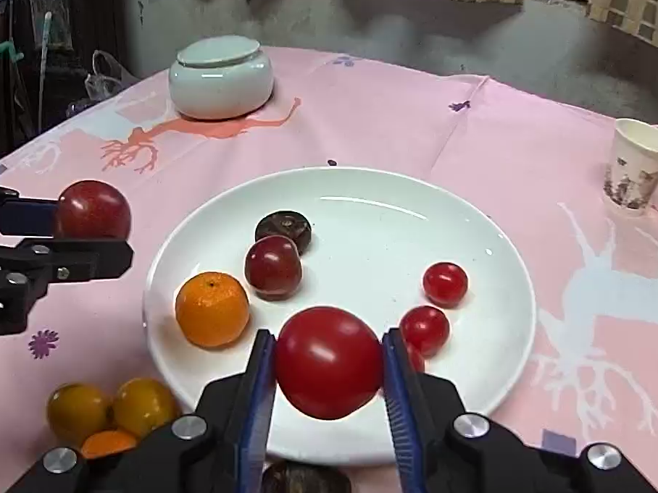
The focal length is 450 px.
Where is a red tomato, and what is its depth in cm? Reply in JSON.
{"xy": [329, 359], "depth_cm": 10.8}
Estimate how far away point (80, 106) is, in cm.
112.9
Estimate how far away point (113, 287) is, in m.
0.315
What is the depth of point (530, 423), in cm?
23.2
